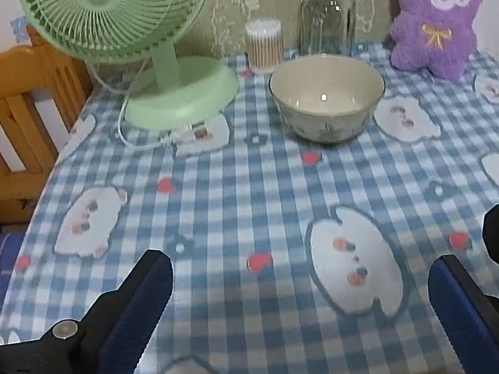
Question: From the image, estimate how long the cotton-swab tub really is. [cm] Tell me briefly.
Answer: Maybe 8.4cm.

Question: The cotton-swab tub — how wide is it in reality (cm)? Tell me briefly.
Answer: 5.5cm wide.

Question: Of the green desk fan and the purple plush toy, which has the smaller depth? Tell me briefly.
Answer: The green desk fan.

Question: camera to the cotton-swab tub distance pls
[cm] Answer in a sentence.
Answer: It's 50.5cm away.

